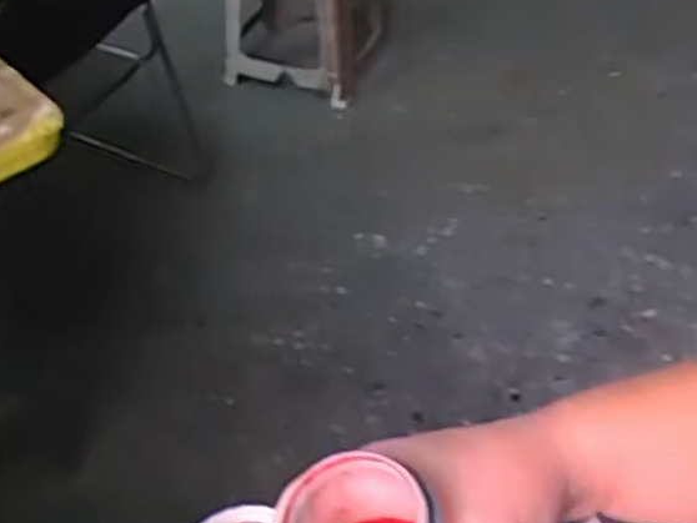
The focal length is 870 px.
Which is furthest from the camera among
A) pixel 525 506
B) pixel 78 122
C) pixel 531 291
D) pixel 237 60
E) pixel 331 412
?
pixel 237 60

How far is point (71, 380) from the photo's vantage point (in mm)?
1811

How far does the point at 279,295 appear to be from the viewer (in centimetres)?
178.3

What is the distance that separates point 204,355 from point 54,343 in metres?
0.341

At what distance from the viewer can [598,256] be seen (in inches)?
72.26

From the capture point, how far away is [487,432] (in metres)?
0.384

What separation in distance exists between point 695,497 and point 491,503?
103 mm

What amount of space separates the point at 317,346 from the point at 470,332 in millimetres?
299

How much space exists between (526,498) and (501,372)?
4.388 ft

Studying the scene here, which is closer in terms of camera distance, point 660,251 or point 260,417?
point 260,417

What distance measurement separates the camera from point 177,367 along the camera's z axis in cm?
177.4

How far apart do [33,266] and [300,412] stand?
0.658 m

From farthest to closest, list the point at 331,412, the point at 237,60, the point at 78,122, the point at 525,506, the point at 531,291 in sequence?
the point at 237,60, the point at 78,122, the point at 531,291, the point at 331,412, the point at 525,506

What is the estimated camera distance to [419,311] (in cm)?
175.8

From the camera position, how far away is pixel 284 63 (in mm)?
2327

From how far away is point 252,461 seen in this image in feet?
5.293

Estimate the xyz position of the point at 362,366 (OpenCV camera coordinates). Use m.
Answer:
(0.026, 0.200, 1.676)

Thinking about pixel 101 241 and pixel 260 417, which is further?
pixel 101 241

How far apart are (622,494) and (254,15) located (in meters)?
2.232

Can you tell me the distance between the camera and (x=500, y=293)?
179.3cm

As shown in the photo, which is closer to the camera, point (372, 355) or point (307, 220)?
point (372, 355)

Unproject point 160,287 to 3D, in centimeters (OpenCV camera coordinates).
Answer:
(-40.3, 5.6, 183.0)

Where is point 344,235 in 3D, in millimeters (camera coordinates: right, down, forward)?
(-11, -58, 1895)
